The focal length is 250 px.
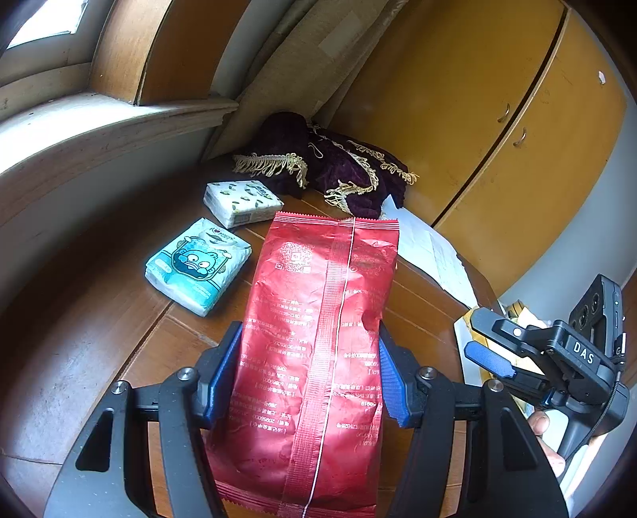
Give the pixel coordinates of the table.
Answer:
(100, 359)

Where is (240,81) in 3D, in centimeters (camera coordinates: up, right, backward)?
(23.9, -8.7, -25.3)

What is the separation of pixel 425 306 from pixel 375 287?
0.801ft

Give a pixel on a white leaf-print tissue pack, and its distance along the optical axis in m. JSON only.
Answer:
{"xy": [241, 202], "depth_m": 0.228}

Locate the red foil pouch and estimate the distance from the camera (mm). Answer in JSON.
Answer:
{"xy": [319, 339], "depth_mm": 107}

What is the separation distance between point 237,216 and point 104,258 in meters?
0.129

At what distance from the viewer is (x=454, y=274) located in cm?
47.1

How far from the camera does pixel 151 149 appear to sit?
0.190 m

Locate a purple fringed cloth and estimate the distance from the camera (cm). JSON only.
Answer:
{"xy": [319, 163], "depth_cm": 37.9}

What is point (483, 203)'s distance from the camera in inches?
21.21

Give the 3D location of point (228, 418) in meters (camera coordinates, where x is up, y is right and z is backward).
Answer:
(-0.065, -0.032, -0.083)

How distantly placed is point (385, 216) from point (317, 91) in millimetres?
277

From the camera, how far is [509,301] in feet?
4.055

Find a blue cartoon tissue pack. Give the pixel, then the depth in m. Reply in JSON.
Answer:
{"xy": [199, 265], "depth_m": 0.163}

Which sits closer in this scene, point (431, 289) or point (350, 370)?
point (350, 370)

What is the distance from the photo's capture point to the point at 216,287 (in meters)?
0.157

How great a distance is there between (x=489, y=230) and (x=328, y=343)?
2.373ft

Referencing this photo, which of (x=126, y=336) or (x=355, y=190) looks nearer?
(x=126, y=336)

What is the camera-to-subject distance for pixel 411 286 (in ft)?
1.096

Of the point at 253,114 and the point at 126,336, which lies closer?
the point at 126,336

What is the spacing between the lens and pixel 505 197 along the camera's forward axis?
505mm

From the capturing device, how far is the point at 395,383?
79 millimetres
